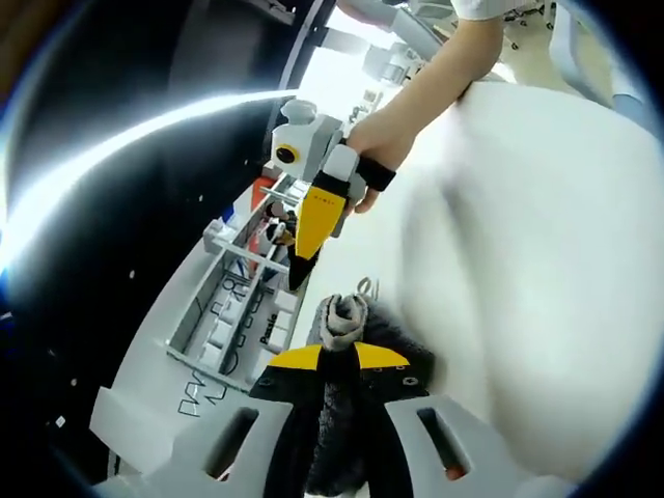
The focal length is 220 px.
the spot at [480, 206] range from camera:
5.6 inches.
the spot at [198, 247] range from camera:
124.8 inches.
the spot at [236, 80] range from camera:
103.5 inches.
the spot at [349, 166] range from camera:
7.4 inches.
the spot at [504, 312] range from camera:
3.6 inches.
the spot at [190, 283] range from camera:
105.5 inches.
